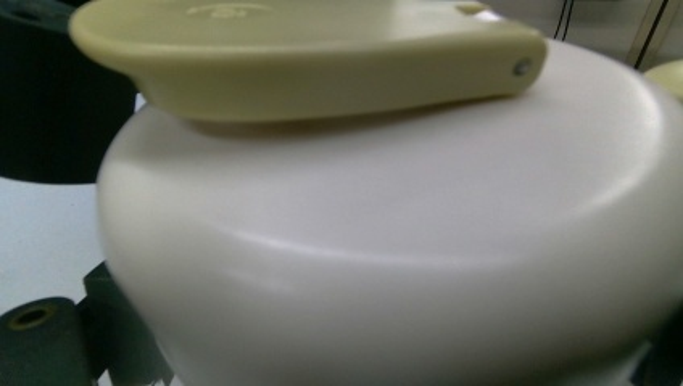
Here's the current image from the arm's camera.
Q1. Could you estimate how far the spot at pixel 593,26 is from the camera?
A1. 106.2cm

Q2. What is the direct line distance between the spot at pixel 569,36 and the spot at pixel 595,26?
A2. 6.7cm

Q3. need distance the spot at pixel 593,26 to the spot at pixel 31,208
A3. 138.5cm

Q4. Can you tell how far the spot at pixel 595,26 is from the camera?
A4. 105.9cm

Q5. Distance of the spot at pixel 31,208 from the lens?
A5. 23.3cm

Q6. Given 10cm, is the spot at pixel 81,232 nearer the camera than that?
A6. no

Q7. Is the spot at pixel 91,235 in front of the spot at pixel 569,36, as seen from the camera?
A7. yes

